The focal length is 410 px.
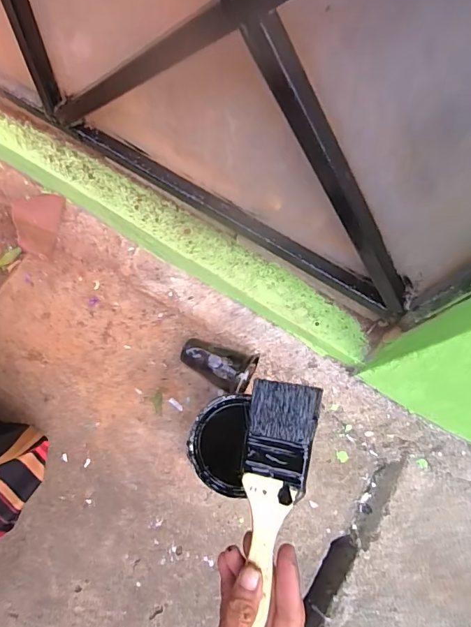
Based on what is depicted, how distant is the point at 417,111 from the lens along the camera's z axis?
315mm

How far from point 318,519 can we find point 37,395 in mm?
395

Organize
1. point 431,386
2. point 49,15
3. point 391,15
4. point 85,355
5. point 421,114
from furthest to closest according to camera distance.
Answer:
point 85,355 → point 431,386 → point 49,15 → point 421,114 → point 391,15

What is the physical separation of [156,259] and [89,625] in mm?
469

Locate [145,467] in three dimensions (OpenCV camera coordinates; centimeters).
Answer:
(-11.6, 20.0, 50.1)

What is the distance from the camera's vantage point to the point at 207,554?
1.557 feet

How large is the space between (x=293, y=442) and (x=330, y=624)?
0.347 metres

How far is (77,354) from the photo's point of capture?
1.774 ft

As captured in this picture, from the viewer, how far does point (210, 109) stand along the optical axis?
0.401 meters

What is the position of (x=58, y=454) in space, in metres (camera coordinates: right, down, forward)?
(-0.227, 0.182, 0.492)

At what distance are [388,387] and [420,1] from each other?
0.380 metres

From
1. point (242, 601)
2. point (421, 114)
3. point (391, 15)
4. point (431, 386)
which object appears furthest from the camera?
point (431, 386)

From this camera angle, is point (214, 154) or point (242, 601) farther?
point (214, 154)

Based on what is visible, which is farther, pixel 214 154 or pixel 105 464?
pixel 105 464

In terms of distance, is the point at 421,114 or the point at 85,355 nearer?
the point at 421,114

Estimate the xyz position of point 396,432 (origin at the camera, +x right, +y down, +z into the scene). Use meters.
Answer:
(0.207, 0.159, 0.540)

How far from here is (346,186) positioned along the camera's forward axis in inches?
14.16

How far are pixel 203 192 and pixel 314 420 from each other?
1.001 ft

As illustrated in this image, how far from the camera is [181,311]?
1.864ft

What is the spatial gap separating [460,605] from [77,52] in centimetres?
73.2

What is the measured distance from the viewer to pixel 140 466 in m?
0.501

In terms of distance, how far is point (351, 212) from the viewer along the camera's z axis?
14.89 inches

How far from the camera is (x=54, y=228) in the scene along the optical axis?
59.5cm
